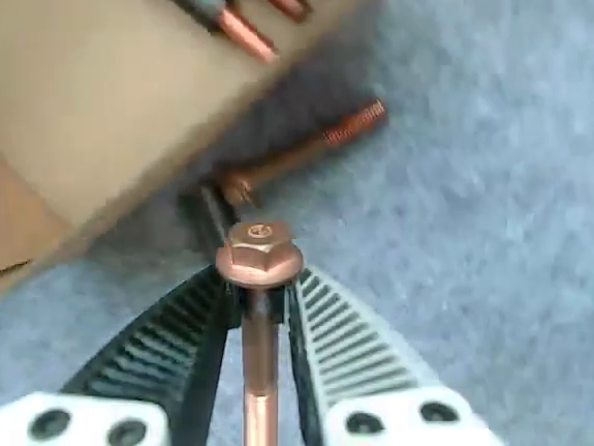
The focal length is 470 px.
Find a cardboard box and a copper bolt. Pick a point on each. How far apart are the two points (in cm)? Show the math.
Cardboard box: at (86, 88), depth ≈ 18.9 cm
Copper bolt: at (238, 184), depth ≈ 18.3 cm
Gap in the image plane ≈ 7.3 cm
Depth gap = 18.9 - 18.3 = 0.6 cm
Straight-line distance = √(gap in the image plane² + depth gap²) = √(7.3² + 0.6²) = 7.3 cm
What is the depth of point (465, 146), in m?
0.185
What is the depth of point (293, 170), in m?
0.191
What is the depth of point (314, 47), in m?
0.180
